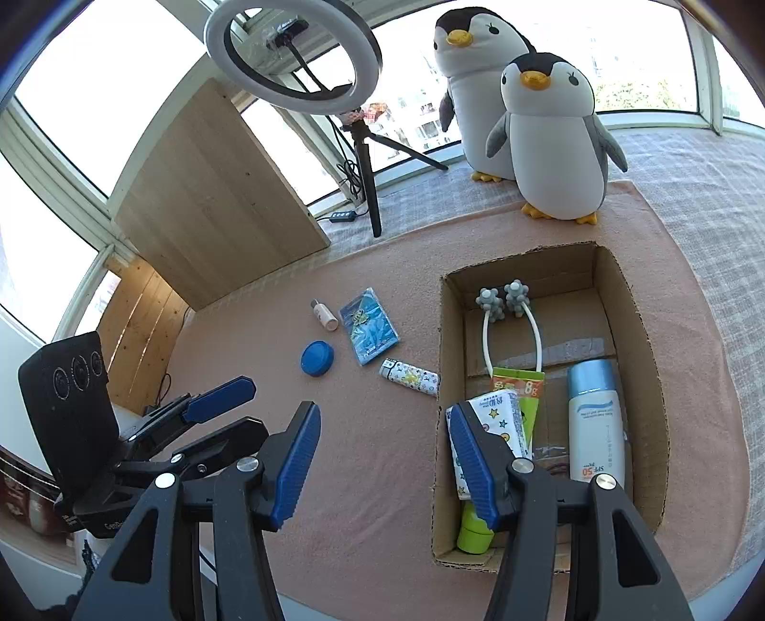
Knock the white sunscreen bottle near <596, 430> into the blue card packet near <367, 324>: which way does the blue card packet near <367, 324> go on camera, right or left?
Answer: left
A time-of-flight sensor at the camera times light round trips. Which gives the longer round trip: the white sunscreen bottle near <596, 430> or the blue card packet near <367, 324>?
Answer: the blue card packet
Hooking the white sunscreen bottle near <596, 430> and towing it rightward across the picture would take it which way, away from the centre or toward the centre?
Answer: away from the centre
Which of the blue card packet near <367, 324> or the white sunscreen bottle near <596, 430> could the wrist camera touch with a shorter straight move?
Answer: the white sunscreen bottle
